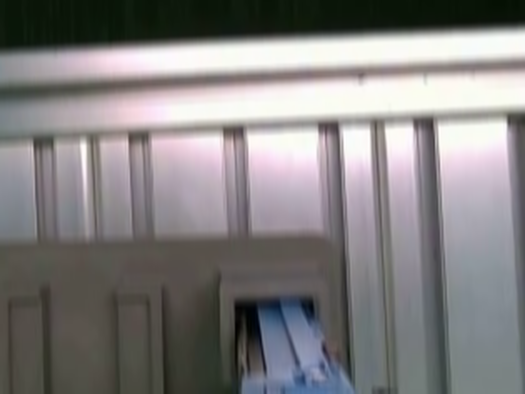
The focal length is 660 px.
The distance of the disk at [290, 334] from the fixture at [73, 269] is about 4.3 inches.
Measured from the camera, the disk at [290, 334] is 7.8 inches away.
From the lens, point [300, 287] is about 9.5 inches away.
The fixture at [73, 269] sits 10.5 inches from the camera.
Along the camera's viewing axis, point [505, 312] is 11.1 inches out.
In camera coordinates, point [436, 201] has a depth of 11.0 inches.
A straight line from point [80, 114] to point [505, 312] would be 7.7 inches long.
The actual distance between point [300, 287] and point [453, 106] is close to 4.1 inches.
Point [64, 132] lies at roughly 10.7 inches from the camera.
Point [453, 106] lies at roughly 10.9 inches from the camera.
